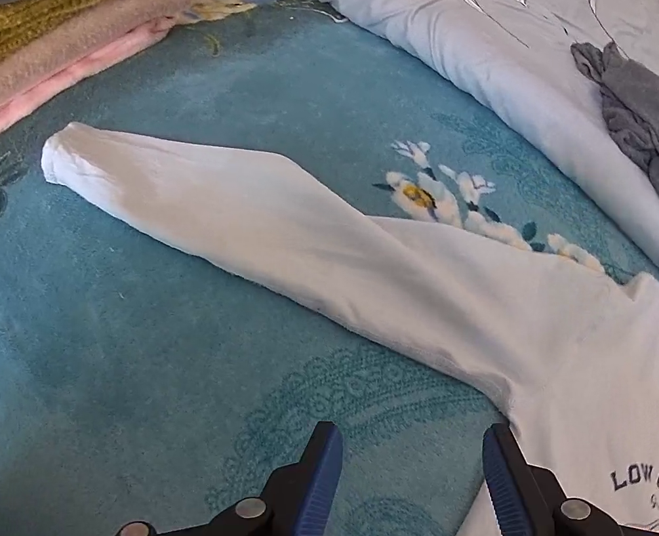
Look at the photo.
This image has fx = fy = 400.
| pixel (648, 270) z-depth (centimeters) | 32.3 |
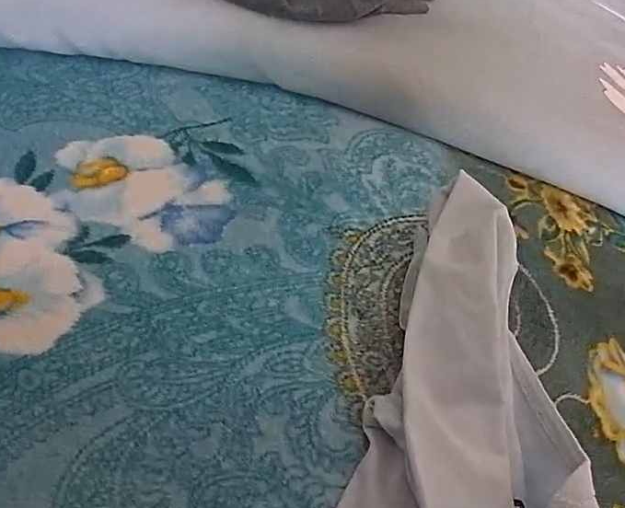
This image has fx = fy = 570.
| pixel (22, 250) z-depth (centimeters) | 24.9 |
